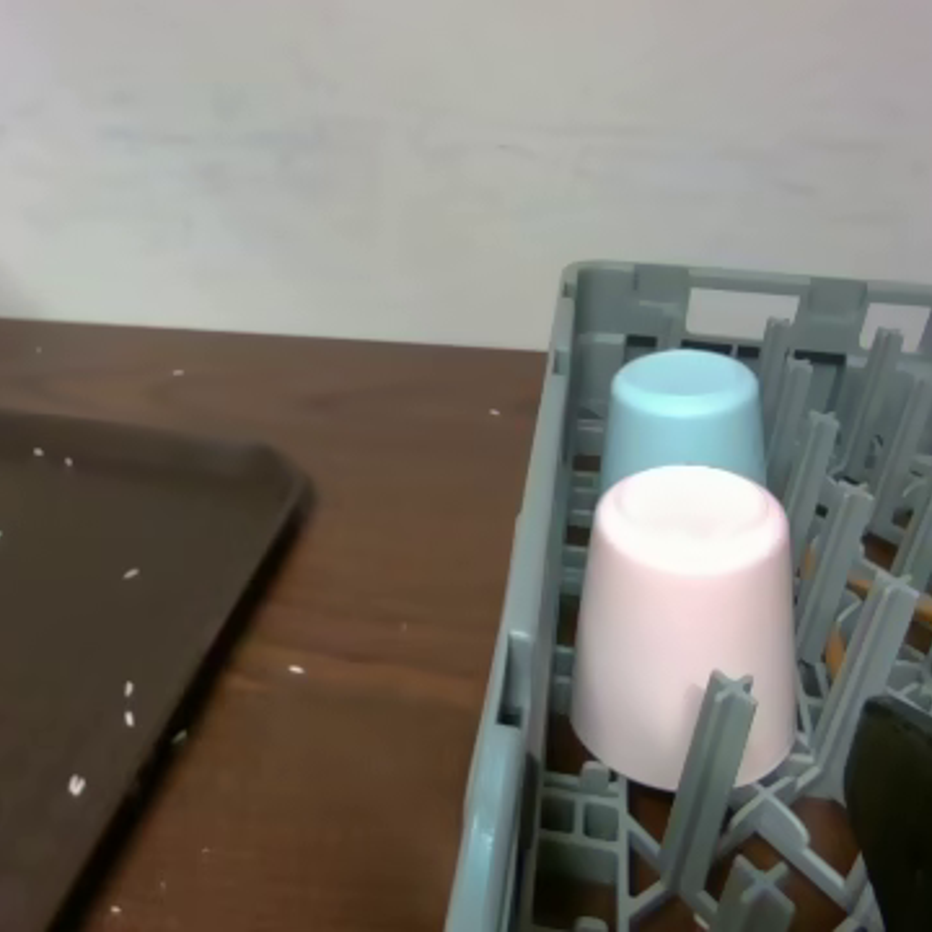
How far do the arm's fingertips sit from the light blue cup at (682, 423), in cm?
23.7 centimetres
Estimate the camera's range to the pale pink cup at (687, 604). Measure in cm.
23.5 centimetres
Where does the pale pink cup at (687, 604) sit laterally compared with the fingertips, in cm?
7.3 centimetres to the right
